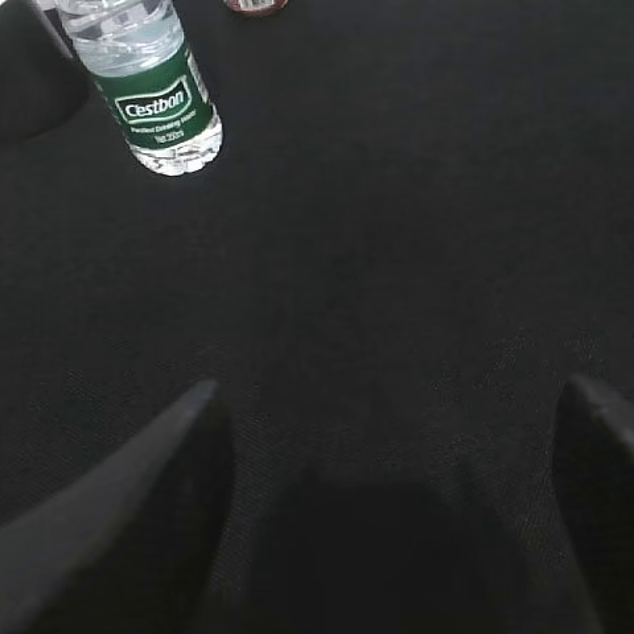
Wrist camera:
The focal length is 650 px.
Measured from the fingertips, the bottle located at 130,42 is 30.1 cm away.
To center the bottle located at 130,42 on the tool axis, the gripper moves 13.2 cm left and 5.1 cm up.
